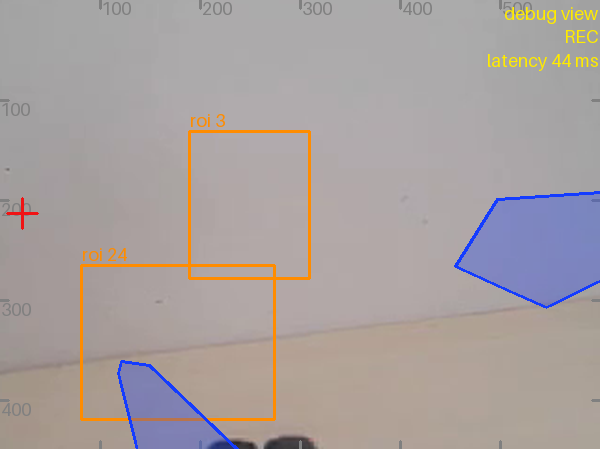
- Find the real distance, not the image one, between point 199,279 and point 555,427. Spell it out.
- two hundred seventy-eight millimetres
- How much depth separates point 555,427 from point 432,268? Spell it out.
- one hundred fifty-one millimetres
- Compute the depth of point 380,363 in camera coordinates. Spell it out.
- six hundred forty-seven millimetres
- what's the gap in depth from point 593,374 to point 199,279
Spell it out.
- ninety-one millimetres
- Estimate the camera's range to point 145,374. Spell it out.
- six hundred seventy-six millimetres
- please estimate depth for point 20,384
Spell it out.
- six hundred eighty-five millimetres
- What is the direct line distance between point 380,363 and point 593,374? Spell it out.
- one hundred thirty-eight millimetres
